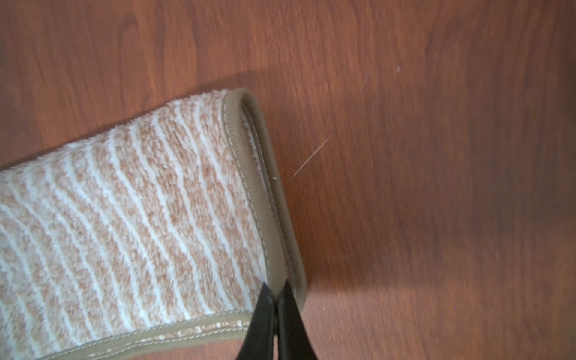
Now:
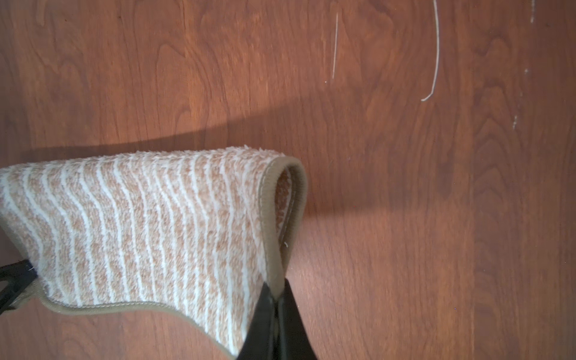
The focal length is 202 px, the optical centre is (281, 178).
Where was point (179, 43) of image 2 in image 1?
out of view
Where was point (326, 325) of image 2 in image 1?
[368, 334]
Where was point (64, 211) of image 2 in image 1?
out of view
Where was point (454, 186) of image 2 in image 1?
out of view
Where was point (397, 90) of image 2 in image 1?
out of view
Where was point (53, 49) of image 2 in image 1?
out of view
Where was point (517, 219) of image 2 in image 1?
out of view
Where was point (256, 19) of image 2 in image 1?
out of view
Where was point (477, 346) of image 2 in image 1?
out of view
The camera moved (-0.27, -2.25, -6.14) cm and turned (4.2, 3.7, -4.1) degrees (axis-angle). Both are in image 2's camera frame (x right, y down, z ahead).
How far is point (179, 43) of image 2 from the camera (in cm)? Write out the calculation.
In image 1: out of view, so can't triangulate
Depth by eye ≈ 16.8 cm
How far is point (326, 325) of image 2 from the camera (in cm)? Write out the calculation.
In image 1: (368, 334)
Lens distortion: small, but non-square pixels can throw off triangulation
Depth by eye ≈ 17.4 cm
